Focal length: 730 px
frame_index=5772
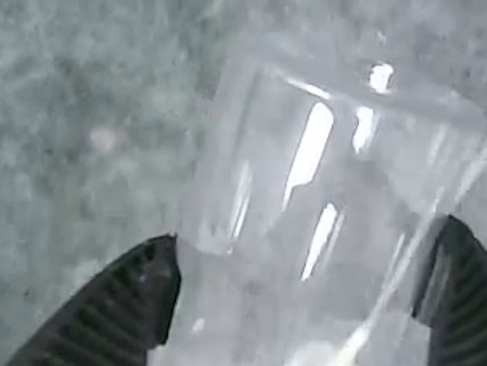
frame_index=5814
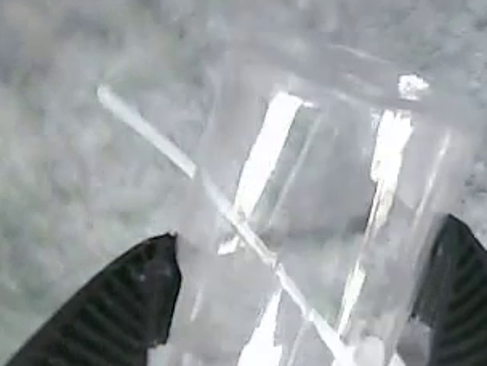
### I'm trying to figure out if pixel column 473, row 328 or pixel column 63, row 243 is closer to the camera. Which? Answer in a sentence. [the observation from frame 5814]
Pixel column 473, row 328 is closer to the camera.

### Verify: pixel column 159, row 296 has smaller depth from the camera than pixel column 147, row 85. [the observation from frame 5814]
Yes

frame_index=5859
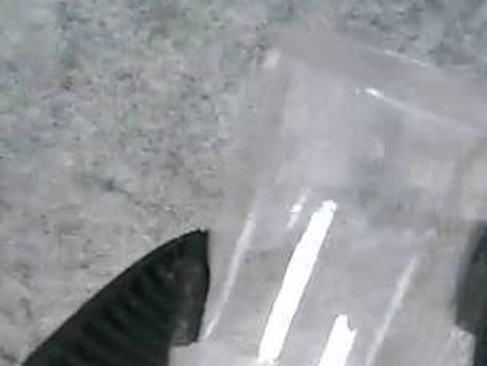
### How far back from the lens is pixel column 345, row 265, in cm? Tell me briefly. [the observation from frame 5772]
Approximately 16.0 cm.

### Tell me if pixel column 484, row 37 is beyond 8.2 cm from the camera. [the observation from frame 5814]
Yes

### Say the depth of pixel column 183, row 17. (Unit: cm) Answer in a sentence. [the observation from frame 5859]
That's 16.8 cm.

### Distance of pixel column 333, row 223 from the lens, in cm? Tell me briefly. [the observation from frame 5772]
Looks like 15.8 cm.

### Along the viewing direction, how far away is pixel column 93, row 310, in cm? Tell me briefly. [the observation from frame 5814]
Looks like 11.1 cm.

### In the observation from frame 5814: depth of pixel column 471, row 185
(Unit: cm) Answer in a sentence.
It's roughly 19.7 cm from the lens.

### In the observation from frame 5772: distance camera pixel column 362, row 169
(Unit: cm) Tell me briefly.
15.5 cm.

